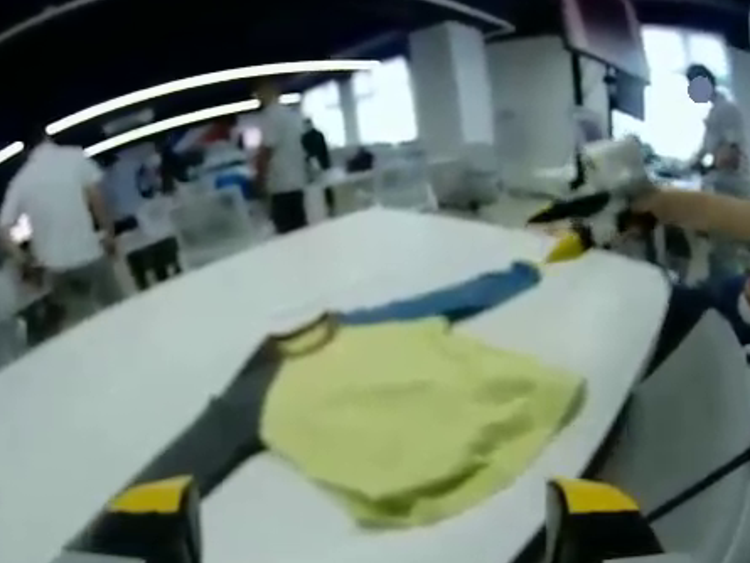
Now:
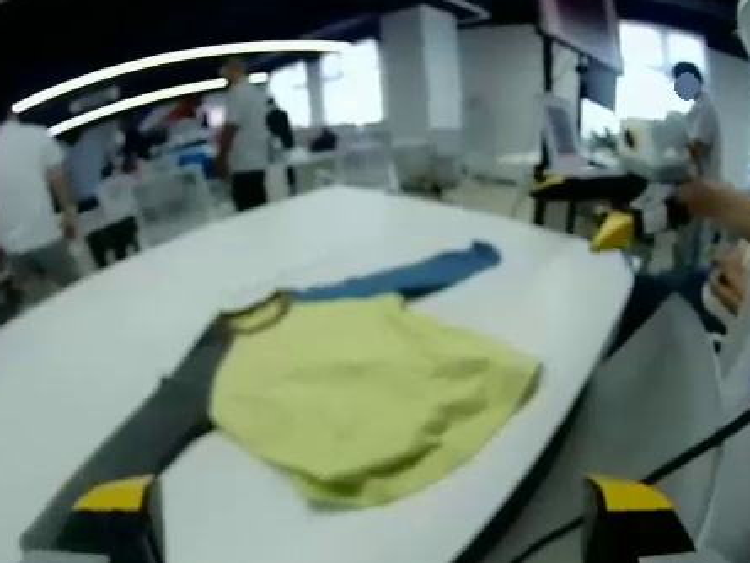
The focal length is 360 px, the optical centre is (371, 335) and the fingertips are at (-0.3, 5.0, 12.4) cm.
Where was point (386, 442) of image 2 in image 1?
[434, 462]
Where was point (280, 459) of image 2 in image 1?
[330, 479]
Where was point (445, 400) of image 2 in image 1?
[491, 420]
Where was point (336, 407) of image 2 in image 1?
[384, 428]
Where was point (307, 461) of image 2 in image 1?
[357, 481]
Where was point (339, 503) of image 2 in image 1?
[389, 522]
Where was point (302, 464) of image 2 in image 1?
[352, 484]
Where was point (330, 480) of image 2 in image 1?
[380, 500]
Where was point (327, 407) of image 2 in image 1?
[376, 428]
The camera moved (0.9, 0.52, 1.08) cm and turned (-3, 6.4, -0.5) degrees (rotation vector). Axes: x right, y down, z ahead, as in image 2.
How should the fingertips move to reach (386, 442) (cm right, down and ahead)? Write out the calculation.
Same point in image 1: (434, 462)
Lens distortion: small
With the camera's turn undone = (434, 462) rotated by (3, -6.4, 0.5) degrees = (391, 440)
Shift in x = 391 - 386 = 5 px, too small to triangulate
Depth by eye: about 33.4 cm
Right of the camera: about 1.5 cm
Down from the camera: about 10.2 cm
Offset = (right, down, depth) - fingertips = (1.5, 10.2, 33.4) - (-0.3, 5.0, 12.4) = (1.8, 5.2, 21.0) cm
Between the fingers? no
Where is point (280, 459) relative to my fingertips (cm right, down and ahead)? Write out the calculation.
Same point in image 1: (330, 479)
Lens distortion: too large to triangulate
Depth by eye: about 32.8 cm
Right of the camera: about -8.8 cm
Down from the camera: about 12.0 cm
Offset = (right, down, depth) - fingertips = (-8.8, 12.0, 32.8) - (-0.3, 5.0, 12.4) = (-8.5, 7.0, 20.4) cm
Between the fingers? no
